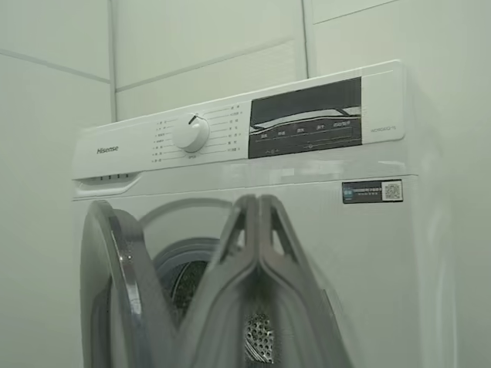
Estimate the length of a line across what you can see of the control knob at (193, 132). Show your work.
Actual size ≈ 5.6 cm
Opposite edges: (178, 146), (207, 121)
Size in pixels = √((207 - 178)² + (146 - 121)²) = 38 px
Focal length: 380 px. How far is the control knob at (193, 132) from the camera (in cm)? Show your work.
Depth = focal length · actual size / size in pixels = 380 · 5.6 / 38 = 56.0 cm
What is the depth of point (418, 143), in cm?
41.1
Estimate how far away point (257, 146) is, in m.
0.491
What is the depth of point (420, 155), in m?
0.415
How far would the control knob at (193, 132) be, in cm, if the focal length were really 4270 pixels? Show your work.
Depth = focal length · actual size / size in pixels = 4270 · 5.6 / 38 = 629.3 cm
